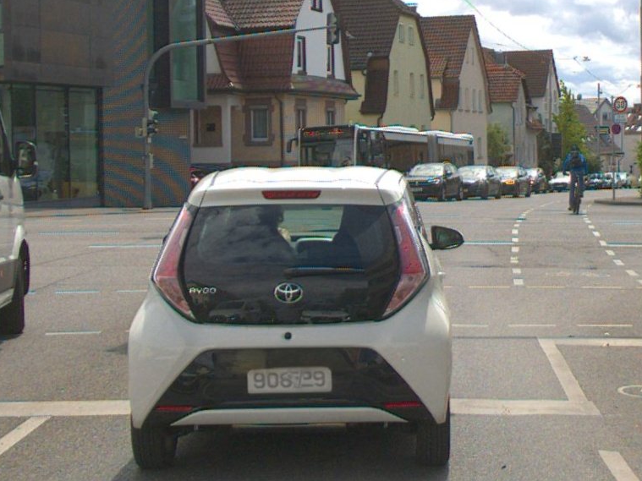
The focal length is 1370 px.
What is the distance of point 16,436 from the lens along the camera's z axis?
7898mm

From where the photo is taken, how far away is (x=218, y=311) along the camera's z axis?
6614 millimetres

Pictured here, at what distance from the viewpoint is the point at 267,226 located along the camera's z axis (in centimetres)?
724

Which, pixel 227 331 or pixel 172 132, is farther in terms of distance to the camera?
pixel 172 132

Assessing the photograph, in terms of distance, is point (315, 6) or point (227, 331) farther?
point (315, 6)

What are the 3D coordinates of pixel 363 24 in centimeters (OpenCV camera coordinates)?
(233, -1151, 7589)

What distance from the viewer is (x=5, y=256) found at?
37.5 ft

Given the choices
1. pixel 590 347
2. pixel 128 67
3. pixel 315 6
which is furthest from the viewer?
pixel 315 6

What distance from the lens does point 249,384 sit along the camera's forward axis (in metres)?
6.60

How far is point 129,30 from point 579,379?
4071 centimetres

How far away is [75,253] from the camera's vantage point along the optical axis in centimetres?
2259

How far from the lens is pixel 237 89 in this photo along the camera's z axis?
2342 inches

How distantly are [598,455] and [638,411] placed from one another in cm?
147

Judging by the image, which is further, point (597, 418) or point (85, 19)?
point (85, 19)

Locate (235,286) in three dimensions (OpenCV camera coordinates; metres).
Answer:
(-0.40, 0.21, 6.55)

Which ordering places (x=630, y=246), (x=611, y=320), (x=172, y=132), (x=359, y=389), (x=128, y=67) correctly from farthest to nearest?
(x=172, y=132)
(x=128, y=67)
(x=630, y=246)
(x=611, y=320)
(x=359, y=389)

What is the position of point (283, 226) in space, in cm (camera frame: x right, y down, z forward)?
(-20, -7, 763)

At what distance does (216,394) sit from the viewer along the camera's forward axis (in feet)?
21.3

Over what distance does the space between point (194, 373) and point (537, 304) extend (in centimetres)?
860

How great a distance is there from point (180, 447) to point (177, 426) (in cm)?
36

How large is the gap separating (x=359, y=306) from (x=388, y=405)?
0.47m

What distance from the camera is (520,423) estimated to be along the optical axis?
7.94m

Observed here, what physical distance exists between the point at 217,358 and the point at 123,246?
17890mm
